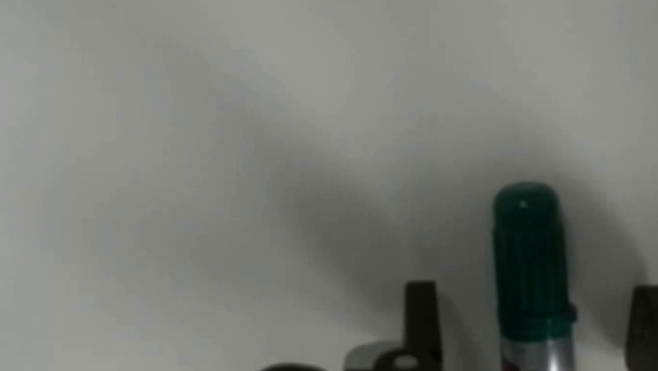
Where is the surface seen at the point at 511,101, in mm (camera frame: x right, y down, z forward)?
(41, -19, 156)

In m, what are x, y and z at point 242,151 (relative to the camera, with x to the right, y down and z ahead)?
(-0.020, -0.008, 0.170)

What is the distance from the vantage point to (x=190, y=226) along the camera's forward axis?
0.577 ft

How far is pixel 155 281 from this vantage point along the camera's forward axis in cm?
18.0

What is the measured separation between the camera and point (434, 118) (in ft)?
0.525

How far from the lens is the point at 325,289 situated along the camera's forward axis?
173 mm

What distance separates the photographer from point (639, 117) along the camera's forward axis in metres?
0.151

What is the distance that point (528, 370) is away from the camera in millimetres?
153

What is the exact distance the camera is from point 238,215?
0.173 meters

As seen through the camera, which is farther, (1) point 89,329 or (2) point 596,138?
(1) point 89,329

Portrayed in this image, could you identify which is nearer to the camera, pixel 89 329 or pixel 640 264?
pixel 640 264

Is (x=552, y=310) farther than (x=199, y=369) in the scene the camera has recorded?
No

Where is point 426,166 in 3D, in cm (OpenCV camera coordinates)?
(2.3, -0.4, 16.2)

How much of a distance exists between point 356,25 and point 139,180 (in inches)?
2.51

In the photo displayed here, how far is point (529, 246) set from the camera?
0.487 ft

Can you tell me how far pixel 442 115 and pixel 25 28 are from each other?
0.320 feet

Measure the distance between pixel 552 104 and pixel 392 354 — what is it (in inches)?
2.71

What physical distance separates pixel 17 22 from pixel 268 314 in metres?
0.088

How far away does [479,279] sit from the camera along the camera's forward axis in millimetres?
165

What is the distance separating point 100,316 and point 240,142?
0.059m

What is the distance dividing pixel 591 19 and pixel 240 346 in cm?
11.4
